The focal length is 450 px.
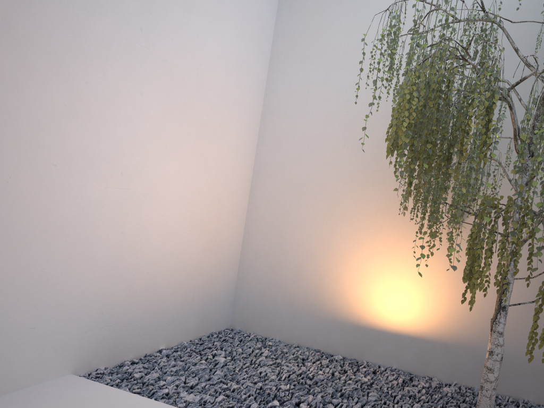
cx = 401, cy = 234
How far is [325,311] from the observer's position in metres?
3.81

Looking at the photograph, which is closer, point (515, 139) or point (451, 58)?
point (451, 58)

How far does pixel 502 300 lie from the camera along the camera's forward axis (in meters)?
2.87

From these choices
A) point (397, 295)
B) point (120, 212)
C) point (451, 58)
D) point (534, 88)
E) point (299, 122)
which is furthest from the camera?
point (299, 122)

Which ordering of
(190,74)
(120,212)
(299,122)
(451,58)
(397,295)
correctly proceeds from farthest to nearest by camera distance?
(299,122) → (397,295) → (190,74) → (120,212) → (451,58)

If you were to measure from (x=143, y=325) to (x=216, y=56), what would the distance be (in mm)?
2016

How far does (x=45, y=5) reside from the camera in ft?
7.17

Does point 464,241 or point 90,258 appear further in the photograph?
point 464,241

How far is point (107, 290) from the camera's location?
9.14ft

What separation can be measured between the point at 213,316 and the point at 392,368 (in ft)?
5.27

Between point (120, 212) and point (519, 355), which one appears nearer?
point (120, 212)

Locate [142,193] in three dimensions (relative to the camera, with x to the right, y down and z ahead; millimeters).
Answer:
(-1671, -268, 2911)

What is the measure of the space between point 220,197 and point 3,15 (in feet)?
5.91

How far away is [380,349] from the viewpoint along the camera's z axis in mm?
3678

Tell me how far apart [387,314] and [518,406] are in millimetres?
1217

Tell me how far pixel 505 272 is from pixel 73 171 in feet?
7.80

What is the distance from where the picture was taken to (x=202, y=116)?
3.30 m

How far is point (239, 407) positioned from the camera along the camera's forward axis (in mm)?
2613

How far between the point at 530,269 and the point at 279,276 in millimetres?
2491

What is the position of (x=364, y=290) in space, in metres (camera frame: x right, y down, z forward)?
(-0.27, 0.47, 3.72)

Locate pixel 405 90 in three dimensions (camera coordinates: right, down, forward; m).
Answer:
(0.02, -0.63, 1.96)

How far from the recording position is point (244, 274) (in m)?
4.03

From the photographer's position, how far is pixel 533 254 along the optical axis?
2.10 m
